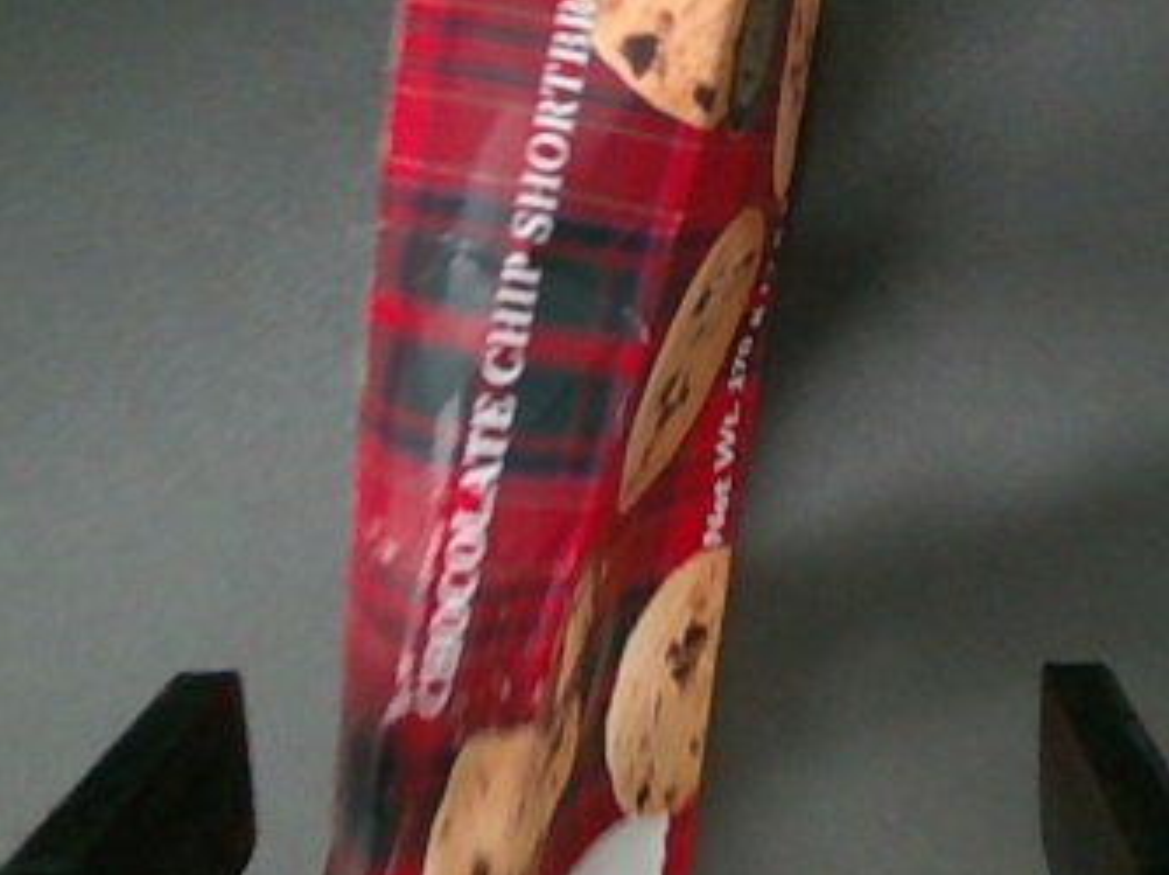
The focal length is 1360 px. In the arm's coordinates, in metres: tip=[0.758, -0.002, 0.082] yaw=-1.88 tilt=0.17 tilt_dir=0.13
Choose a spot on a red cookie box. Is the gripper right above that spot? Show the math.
Red cookie box: at (568, 470)
Where the gripper would land: (681, 561)
Offset right in the picture ≈ -0.007 m
Offset up in the picture ≈ 0.025 m
Picture right, in the arm's axes = (cos(yaw), sin(yaw)) = (cos(-1.88), sin(-1.88)) = (-0.304, -0.953)
Picture up, in the arm's axes = (-sin(yaw), cos(yaw)) = (0.953, -0.304)
Move = offset right × picture right + offset up × picture up = -0.007 × (-0.304, -0.953) + 0.025 × (0.953, -0.304) = (0.026, -0.001) m
New position = tip + move = (0.758, -0.002) + (0.026, -0.001) = (0.784, -0.003) m
Distance to move = √(0.026² + (-0.001)²) = 0.026 m
Lined up (within 0.02 m)? 0.026 ≥ 0.02, so no
